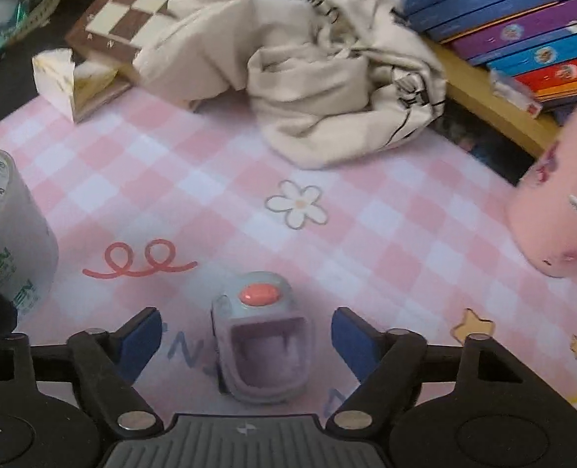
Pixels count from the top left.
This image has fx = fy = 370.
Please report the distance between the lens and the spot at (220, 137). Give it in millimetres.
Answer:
257
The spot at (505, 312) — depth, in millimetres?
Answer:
214
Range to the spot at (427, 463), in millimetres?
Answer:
48
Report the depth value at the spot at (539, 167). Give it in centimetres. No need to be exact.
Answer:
23
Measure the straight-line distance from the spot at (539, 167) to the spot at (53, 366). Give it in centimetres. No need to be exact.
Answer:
30
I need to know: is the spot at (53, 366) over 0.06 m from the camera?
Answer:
yes
